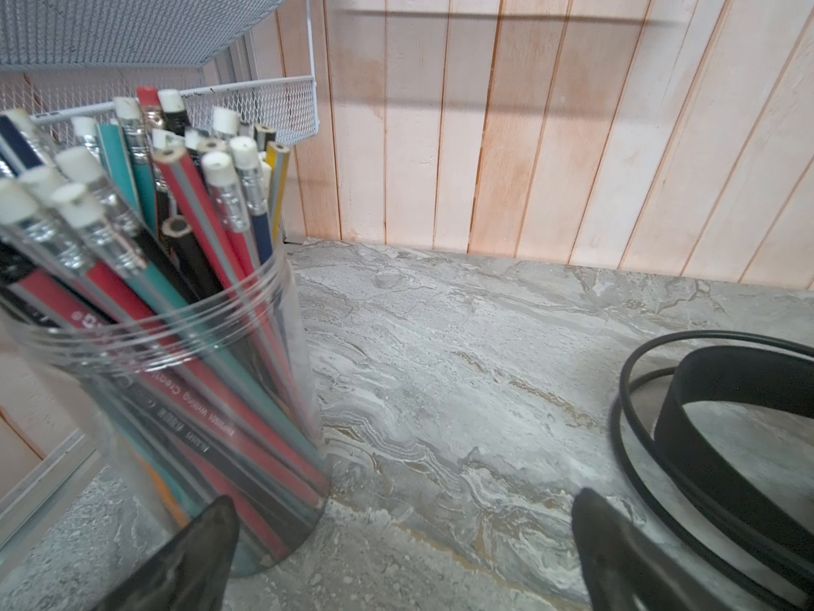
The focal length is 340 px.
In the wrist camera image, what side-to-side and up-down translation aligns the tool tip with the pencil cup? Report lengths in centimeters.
left: 6.9 cm, then up: 1.9 cm
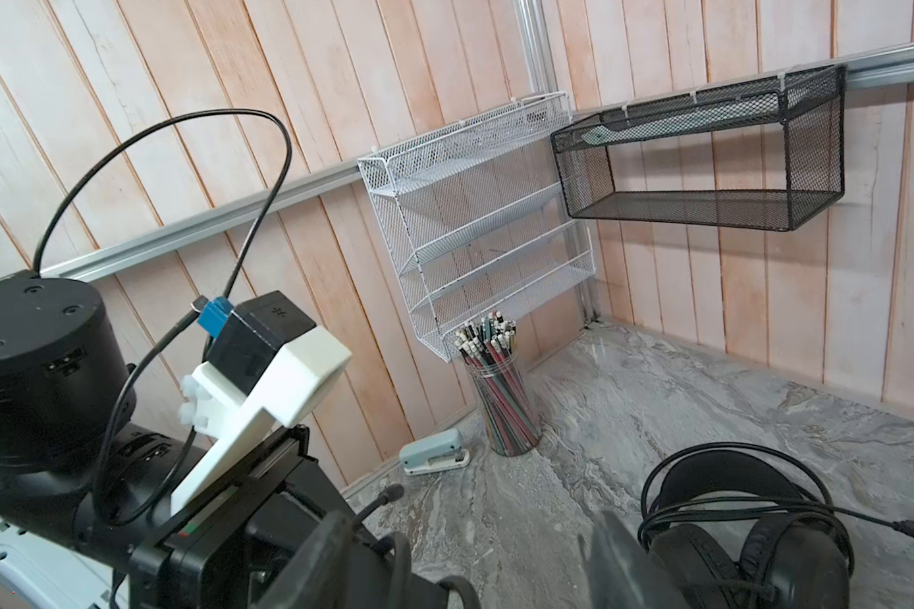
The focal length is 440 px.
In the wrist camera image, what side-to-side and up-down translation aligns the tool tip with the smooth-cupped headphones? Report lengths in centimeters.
right: 22.9 cm, then down: 25.5 cm
